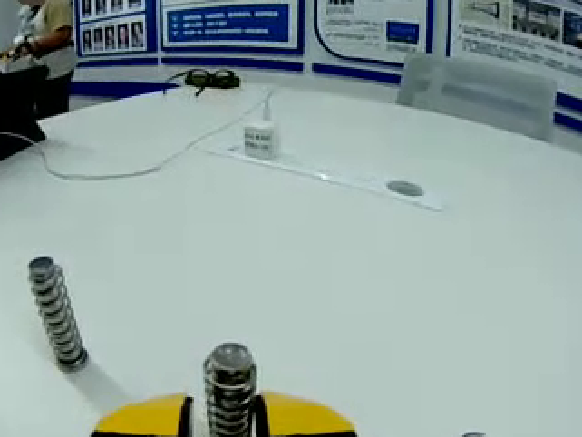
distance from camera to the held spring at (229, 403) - 4.1 inches
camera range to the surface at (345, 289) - 9.0 inches
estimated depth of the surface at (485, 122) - 33.7 inches
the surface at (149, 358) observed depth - 6.5 inches
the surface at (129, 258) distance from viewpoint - 9.4 inches
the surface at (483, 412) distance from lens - 5.8 inches
